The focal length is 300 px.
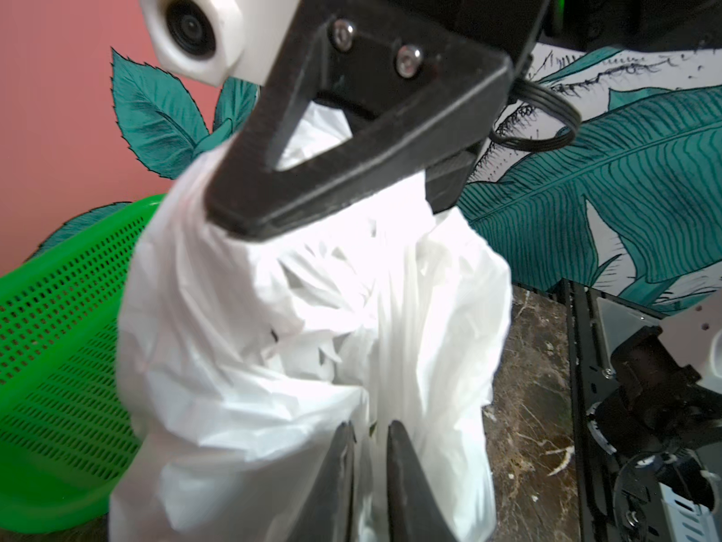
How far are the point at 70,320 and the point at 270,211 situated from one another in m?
0.465

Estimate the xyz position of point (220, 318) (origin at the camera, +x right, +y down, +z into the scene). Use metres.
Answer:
(-0.033, 0.010, 0.072)

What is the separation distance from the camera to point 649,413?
0.310 meters

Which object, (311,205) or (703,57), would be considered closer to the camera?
(311,205)

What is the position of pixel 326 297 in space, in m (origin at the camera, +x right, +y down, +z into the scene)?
(-0.008, 0.006, 0.074)

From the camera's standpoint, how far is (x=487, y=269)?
0.093m

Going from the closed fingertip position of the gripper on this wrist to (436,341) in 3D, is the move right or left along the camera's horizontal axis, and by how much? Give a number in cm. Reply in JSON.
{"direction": "right", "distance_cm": 2.1}

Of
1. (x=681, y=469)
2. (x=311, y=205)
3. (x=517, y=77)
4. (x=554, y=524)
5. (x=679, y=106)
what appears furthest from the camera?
(x=679, y=106)

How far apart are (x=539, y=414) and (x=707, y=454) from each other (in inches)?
8.08

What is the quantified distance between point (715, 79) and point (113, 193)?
89.8 cm

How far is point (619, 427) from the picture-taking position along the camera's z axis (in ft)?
1.136

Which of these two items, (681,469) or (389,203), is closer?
(389,203)

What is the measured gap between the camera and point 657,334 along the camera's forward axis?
1.007 feet

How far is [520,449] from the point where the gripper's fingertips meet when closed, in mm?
356

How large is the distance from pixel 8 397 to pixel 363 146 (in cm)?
46.6

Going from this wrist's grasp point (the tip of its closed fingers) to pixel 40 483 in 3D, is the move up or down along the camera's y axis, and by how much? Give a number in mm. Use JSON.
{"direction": "down", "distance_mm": 129}

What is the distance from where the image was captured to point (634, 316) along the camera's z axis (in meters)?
0.555

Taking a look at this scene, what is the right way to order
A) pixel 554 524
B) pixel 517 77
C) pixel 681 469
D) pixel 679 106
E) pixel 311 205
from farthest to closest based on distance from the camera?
1. pixel 679 106
2. pixel 681 469
3. pixel 554 524
4. pixel 517 77
5. pixel 311 205

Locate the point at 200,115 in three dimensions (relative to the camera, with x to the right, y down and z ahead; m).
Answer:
(-0.316, -0.287, 0.595)

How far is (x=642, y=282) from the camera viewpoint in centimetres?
55.6

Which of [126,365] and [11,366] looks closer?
[126,365]

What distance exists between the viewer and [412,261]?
0.294 ft

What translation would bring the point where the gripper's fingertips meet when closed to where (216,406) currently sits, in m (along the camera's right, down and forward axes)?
(-0.039, -0.016, -0.017)

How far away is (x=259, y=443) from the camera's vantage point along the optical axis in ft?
0.274

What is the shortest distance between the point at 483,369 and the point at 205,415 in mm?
78

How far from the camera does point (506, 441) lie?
36.4 cm

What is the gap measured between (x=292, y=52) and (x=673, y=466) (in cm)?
55.4
